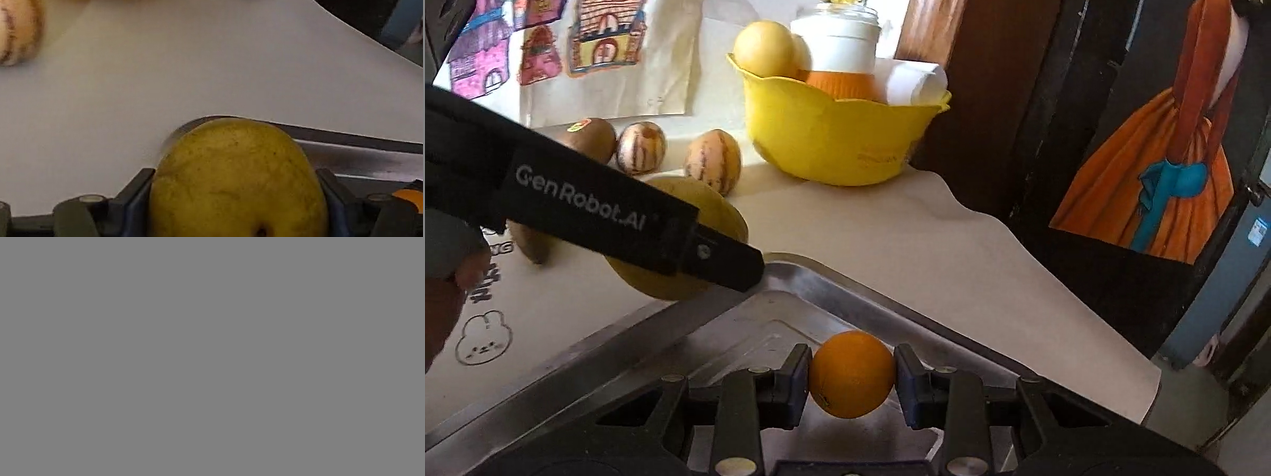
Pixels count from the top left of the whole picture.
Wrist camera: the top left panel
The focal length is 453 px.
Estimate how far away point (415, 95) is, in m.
0.364
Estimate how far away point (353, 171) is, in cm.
24.7
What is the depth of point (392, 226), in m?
0.086
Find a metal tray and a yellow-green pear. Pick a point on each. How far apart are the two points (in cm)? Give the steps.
Metal tray: pixel (389, 158), depth ≈ 25.1 cm
Yellow-green pear: pixel (238, 207), depth ≈ 10.6 cm
Difference in the image plane ≈ 9.3 cm
Depth difference = 25.1 - 10.6 = 14.5 cm
Total distance = √(difference in the image plane² + depth difference²) = √(9.3² + 14.5²) = 17.2 cm
